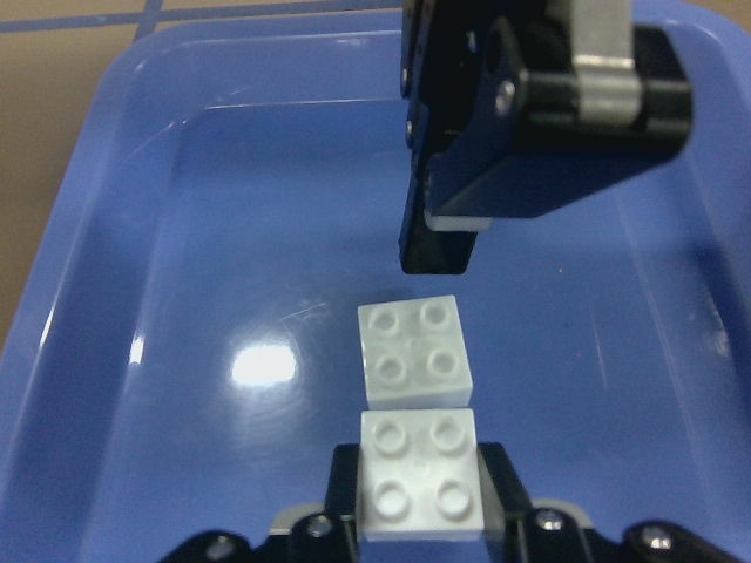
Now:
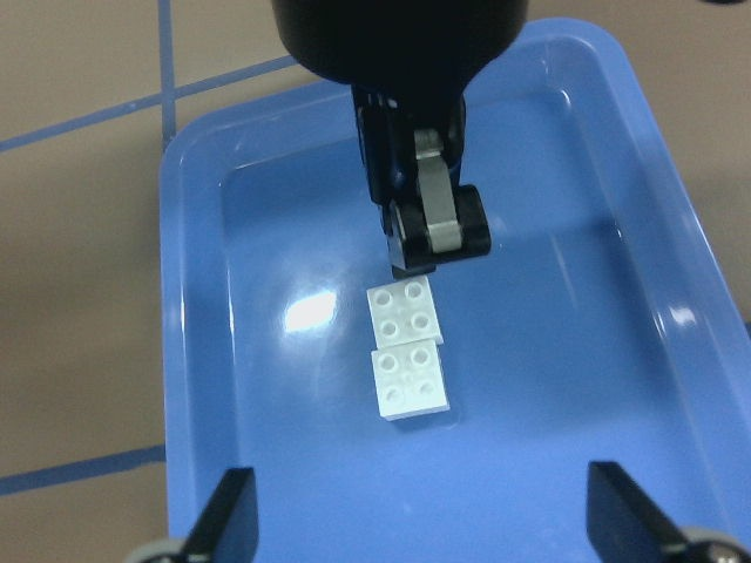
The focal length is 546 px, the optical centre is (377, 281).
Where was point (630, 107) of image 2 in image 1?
out of view
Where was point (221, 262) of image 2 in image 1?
[152, 220]
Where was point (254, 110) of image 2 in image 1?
[253, 29]
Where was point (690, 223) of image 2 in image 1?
out of view
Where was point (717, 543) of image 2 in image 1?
on the gripper
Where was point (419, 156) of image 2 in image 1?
moved
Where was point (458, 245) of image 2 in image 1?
moved
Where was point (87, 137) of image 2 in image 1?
[30, 43]
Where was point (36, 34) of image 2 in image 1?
out of view
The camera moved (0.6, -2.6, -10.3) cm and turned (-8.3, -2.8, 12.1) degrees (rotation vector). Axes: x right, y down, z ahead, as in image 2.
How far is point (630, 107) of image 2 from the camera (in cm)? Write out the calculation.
Same point in image 1: out of view, so can't triangulate
Estimated depth ≈ 27.2 cm
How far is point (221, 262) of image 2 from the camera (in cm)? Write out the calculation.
Same point in image 1: (152, 220)
Lens distortion: small
With the camera's turn undone = (152, 220) rotated by (8.3, 2.8, -12.1) degrees = (162, 187)
Shift in y = 187 − 262 = -75 px
Pixels from centre = 187 − 281 = -94 px
Depth = (focal length × move down − pixels from centre × move ahead) ÷ shift = (546 × (-2.6) − (-94) × (-10.3)) ÷ (-75) = (-1419.6 − 968.2) ÷ (-75) = -2387.8 ÷ (-75) = 31.8 cm
